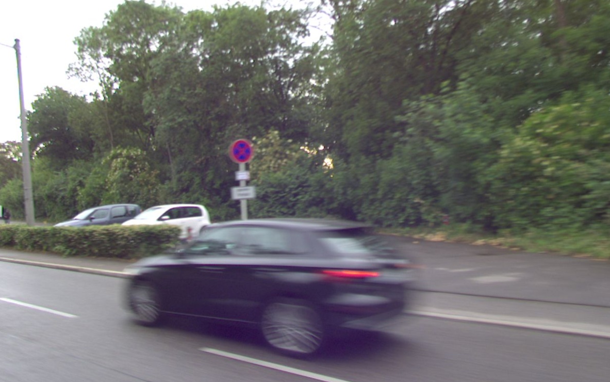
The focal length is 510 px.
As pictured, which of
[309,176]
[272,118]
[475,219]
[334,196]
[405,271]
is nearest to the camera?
[405,271]

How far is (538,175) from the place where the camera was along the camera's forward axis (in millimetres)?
15519

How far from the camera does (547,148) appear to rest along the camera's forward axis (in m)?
15.7

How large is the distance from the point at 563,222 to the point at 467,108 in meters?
5.06

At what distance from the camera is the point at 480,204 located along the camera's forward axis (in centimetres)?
1795

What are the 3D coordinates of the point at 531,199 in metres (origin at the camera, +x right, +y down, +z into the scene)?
(6.65, 0.25, 15.54)

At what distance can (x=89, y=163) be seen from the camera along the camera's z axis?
171ft

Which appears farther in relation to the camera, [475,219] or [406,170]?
[406,170]

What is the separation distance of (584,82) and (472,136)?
15.1 ft

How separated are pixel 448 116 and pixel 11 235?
17893 mm

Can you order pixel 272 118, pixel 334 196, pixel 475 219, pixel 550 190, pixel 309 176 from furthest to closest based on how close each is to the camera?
pixel 272 118, pixel 309 176, pixel 334 196, pixel 475 219, pixel 550 190

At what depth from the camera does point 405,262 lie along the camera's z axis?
461cm

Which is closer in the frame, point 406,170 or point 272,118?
point 406,170

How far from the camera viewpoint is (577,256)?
12.7 meters

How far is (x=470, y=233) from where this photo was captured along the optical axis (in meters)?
18.1

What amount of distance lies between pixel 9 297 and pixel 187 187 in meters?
26.9

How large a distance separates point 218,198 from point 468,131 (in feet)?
72.1

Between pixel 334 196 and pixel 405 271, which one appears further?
pixel 334 196

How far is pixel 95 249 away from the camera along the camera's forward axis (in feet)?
51.5

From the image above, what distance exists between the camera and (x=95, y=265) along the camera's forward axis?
14504 millimetres

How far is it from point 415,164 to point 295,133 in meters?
17.1

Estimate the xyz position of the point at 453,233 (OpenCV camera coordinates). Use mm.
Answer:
(5259, 1464, 18568)

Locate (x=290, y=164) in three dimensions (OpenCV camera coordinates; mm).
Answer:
(-864, -1467, 29632)
